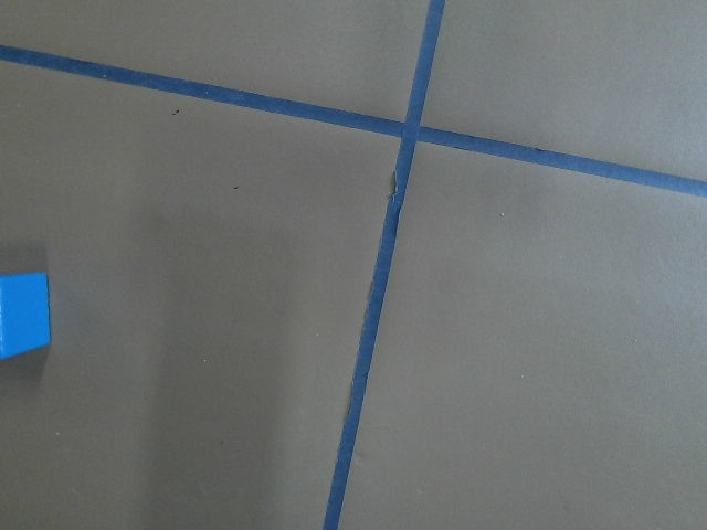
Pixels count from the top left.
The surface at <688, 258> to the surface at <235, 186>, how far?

approx. 12.3 in

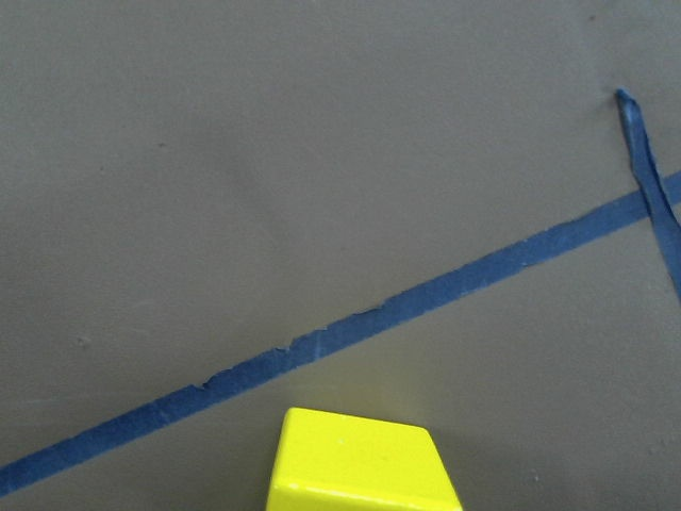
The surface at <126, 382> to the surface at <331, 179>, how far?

approx. 3.8 in

